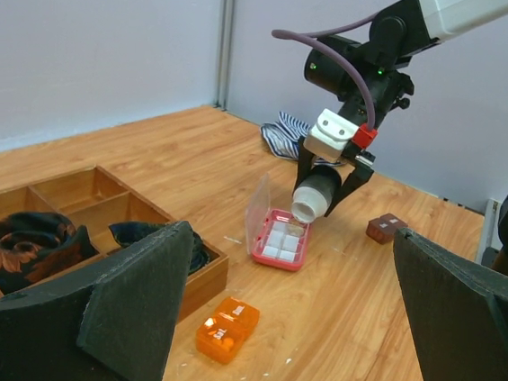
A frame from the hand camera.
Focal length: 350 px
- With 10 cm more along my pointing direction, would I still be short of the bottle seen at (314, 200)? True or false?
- true
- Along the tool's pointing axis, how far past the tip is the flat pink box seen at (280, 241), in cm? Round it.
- approx. 17 cm
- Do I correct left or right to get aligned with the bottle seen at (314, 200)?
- right
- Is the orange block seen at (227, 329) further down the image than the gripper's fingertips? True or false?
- true
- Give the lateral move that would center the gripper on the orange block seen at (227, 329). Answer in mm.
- 60 mm to the left
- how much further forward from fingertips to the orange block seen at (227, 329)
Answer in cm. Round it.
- approx. 3 cm
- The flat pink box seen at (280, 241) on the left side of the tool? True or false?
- true
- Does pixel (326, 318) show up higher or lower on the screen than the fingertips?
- lower
